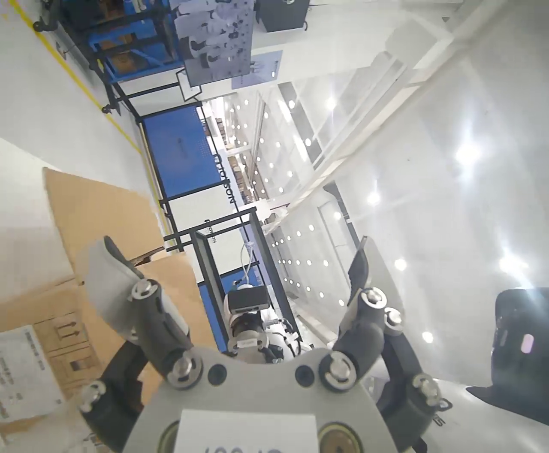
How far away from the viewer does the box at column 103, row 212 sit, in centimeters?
27.1 centimeters.
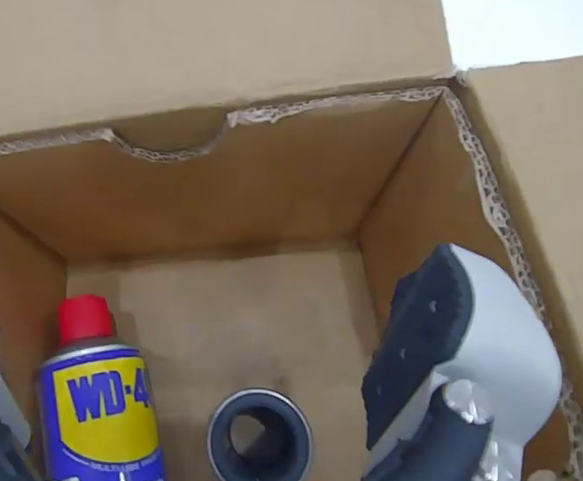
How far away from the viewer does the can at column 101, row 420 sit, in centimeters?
20.3 centimeters.
